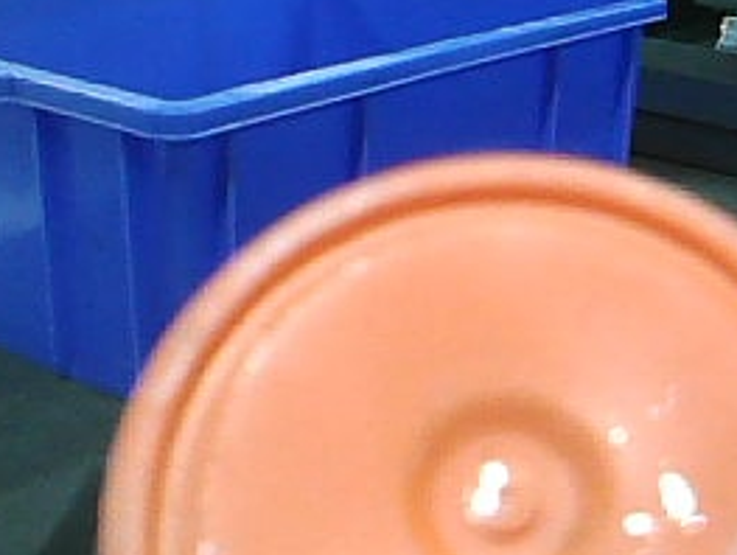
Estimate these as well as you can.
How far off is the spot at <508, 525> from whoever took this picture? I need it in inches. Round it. 4
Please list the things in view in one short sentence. The view shows a glossy orange round object with a raised rim, a blue plastic bin, and a dark surface beneath them.
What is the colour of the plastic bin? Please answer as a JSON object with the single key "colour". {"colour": "blue"}
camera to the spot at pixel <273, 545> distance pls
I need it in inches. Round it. 4
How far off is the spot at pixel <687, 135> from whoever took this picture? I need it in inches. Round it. 45
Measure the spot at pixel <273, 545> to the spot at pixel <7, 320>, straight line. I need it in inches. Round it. 29
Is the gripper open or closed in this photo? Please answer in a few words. No gripper is visible.
